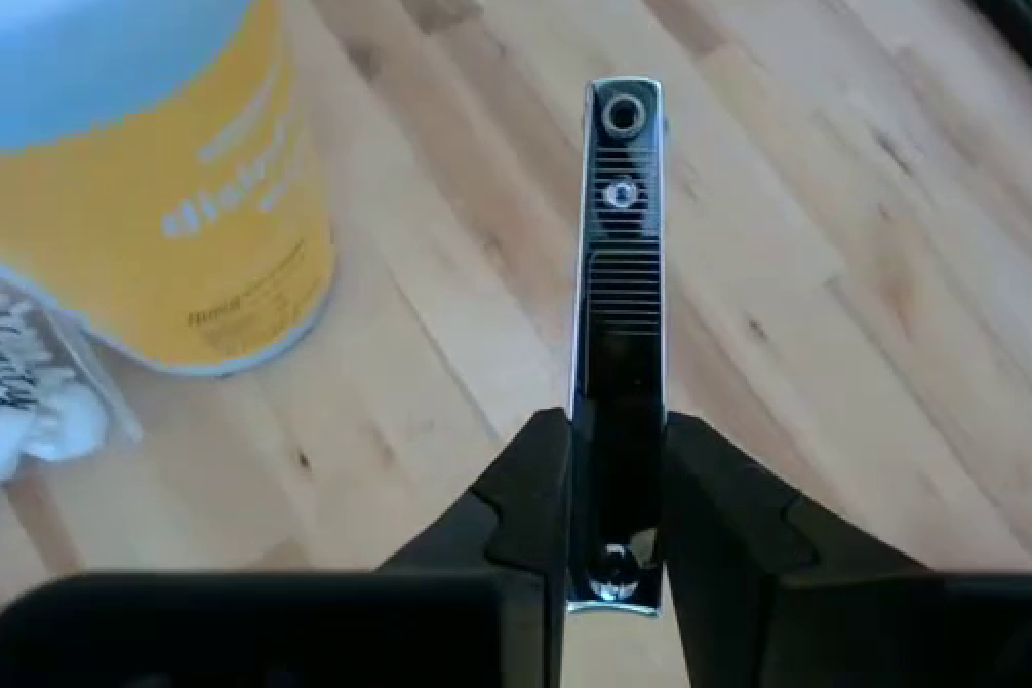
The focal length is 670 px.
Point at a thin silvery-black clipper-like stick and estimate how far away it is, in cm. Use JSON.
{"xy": [616, 403], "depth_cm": 10.2}
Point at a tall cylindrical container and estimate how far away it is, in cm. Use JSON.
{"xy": [105, 167], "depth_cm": 13.5}
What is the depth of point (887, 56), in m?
0.432
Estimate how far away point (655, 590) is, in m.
0.096
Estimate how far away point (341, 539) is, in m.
0.284
